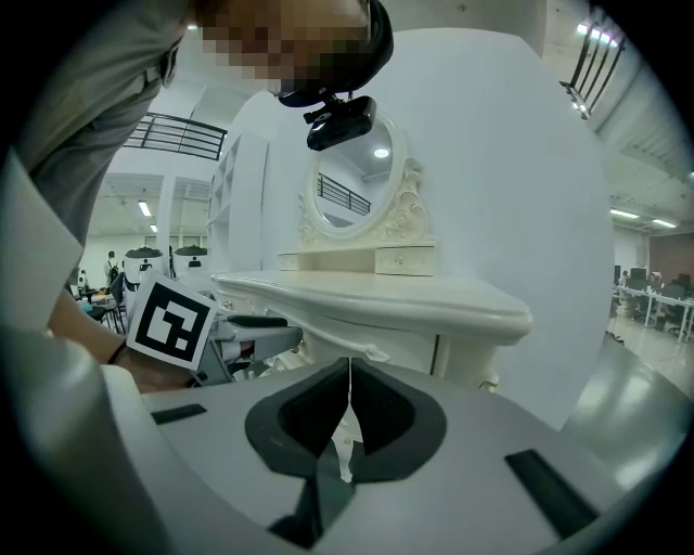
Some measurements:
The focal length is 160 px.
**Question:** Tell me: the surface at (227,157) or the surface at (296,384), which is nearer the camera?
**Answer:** The surface at (296,384).

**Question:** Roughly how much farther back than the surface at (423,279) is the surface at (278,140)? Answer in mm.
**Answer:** Around 632 mm.

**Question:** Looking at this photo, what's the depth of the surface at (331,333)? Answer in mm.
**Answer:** Around 224 mm.

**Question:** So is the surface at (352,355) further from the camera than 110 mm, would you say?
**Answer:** Yes.

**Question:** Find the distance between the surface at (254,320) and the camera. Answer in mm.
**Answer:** Around 223 mm.

